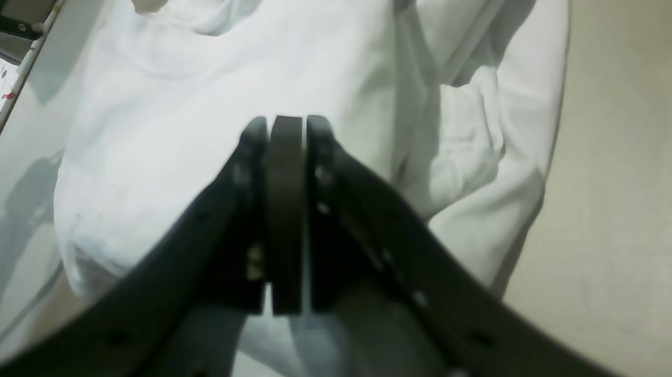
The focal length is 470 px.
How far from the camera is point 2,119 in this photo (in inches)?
19.24

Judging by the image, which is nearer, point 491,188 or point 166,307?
point 166,307

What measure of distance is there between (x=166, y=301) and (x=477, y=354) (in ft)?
0.135

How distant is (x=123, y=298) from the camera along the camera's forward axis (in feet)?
0.212

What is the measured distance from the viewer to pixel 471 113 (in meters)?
0.180

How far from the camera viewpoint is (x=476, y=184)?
0.169m

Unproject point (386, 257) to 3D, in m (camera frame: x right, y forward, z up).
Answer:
(0.008, 0.073, -0.011)

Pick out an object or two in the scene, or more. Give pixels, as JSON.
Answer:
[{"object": "t-shirt", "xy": [291, 28]}]

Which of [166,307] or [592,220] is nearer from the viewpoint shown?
[166,307]

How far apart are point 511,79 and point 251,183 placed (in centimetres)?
13.6

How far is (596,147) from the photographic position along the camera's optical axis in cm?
16.5

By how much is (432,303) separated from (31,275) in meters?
0.379

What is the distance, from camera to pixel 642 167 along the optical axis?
155 millimetres

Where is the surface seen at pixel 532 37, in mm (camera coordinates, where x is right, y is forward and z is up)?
(80, 190, 62)

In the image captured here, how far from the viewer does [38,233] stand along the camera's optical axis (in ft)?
1.198

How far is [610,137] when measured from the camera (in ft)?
0.537

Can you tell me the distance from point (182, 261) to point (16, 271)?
375 millimetres

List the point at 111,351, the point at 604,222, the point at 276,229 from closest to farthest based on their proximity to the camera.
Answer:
1. the point at 111,351
2. the point at 276,229
3. the point at 604,222
